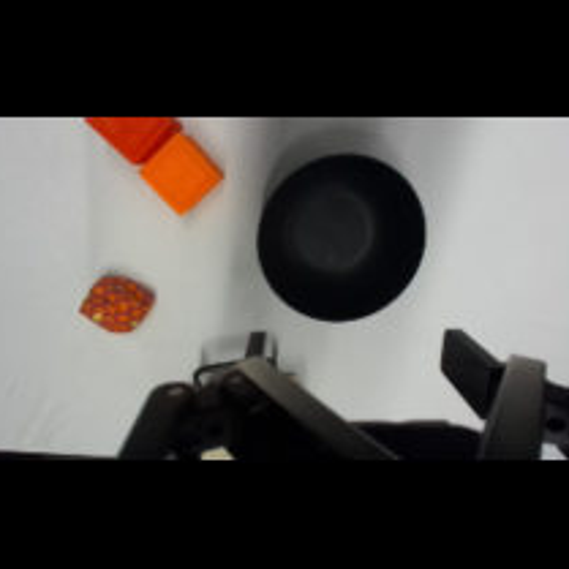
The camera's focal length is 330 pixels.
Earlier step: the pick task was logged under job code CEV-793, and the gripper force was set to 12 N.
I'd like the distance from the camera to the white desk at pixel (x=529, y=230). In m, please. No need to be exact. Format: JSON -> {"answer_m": 0.41}
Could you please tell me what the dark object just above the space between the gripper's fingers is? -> A round black bowl.
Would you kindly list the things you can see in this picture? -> There is a black bowl, an orange block, a red block, a small orange-and-red patterned object and a dark gripper on or above a white surface.
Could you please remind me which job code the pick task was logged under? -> The pick task was logged under job code CEV-793.
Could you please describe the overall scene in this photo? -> The view looks down on a white surface with a round black bowl near the middle. Red and orange blocks sit toward the upper left, with a small orange-and-red patterned object below them. Dark gripper parts reach in from the bottom edge.
